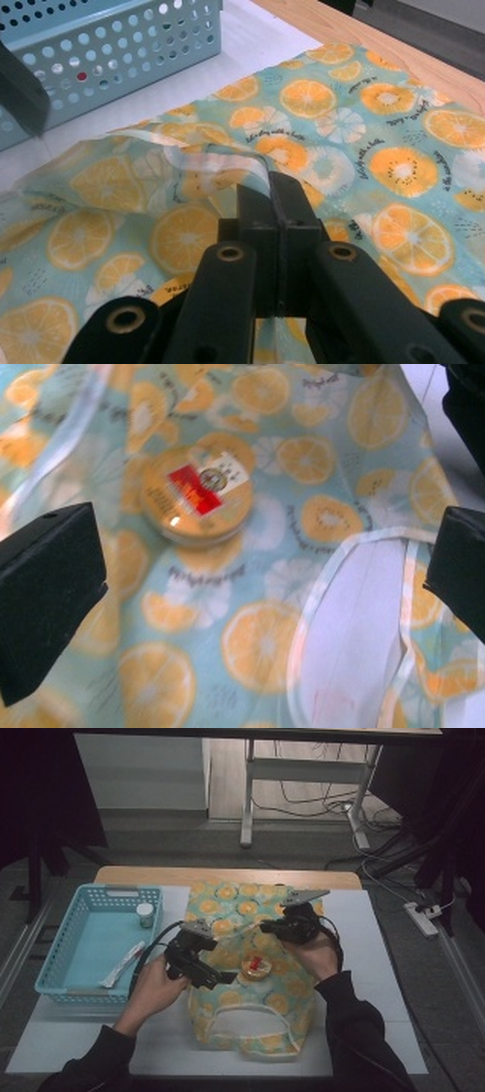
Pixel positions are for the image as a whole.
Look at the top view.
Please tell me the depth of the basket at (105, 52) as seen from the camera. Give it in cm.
Around 28.4 centimeters
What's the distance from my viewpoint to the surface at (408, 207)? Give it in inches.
Around 9.1 inches
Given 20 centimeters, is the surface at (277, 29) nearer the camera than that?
No
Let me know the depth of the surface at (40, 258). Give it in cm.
Around 22.5 centimeters
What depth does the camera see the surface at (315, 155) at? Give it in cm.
Around 26.4 centimeters
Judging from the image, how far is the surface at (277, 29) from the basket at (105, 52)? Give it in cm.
Around 20.4 centimeters
